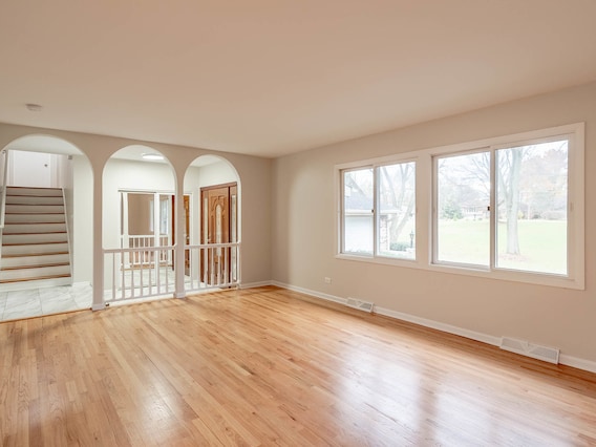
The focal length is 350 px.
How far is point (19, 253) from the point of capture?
21.3ft

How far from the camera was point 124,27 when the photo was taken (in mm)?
2127

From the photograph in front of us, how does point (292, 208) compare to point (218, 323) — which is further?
point (292, 208)

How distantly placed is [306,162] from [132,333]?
3658 millimetres

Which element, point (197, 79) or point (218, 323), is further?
point (218, 323)

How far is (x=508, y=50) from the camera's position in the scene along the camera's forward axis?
8.02 ft

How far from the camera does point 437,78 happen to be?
2.91 m

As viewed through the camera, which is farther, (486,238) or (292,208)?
(292,208)

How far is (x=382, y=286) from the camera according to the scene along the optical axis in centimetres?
471

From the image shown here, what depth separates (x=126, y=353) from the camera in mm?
3314

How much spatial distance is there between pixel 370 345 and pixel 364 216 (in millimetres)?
2064

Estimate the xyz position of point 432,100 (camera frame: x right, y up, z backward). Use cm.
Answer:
(133, 121, -344)

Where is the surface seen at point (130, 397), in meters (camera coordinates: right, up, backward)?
(-1.21, -1.26, -2.50)

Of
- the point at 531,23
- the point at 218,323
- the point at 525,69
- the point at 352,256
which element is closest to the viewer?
the point at 531,23

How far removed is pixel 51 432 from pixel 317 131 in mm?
4011

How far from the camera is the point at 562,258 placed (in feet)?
10.6

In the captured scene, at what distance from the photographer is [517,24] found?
2.12 meters

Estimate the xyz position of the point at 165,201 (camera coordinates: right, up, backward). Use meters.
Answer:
(-2.94, 0.48, -7.66)

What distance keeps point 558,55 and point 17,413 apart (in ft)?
14.7

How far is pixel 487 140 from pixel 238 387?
11.1 ft

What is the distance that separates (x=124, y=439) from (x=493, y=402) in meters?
2.43

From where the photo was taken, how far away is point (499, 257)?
3.65m

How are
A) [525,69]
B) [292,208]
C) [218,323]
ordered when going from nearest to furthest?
[525,69] < [218,323] < [292,208]
